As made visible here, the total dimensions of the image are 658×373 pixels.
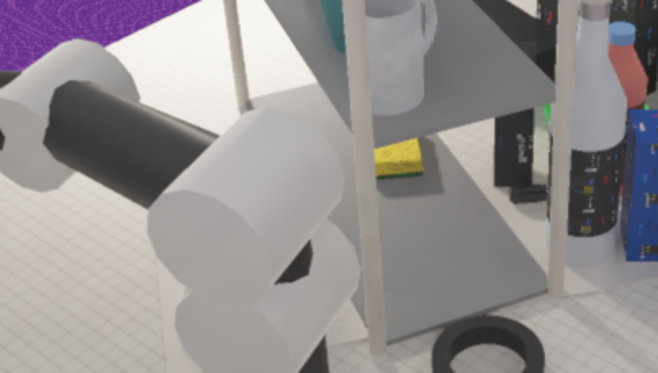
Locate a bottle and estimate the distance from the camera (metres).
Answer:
(593,141), 1.102 metres

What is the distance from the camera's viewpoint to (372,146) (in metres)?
0.981

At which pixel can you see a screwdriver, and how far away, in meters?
(527, 193), 1.280 meters

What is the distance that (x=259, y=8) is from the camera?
5.640 feet

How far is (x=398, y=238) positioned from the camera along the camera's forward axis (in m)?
1.252

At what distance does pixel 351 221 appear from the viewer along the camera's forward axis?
1.282m

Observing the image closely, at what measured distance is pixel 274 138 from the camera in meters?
0.860

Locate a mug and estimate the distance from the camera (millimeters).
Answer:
(396, 44), 980 millimeters

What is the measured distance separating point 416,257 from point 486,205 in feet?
0.385

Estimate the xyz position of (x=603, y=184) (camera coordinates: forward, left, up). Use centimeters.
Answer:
(113.5, -27.5, 0.1)

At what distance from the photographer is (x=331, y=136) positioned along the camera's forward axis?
1.419 m

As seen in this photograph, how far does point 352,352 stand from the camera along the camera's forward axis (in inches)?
44.63

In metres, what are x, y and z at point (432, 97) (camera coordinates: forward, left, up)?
(1.039, -0.094, 0.081)

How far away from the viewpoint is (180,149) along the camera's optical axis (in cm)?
90.3
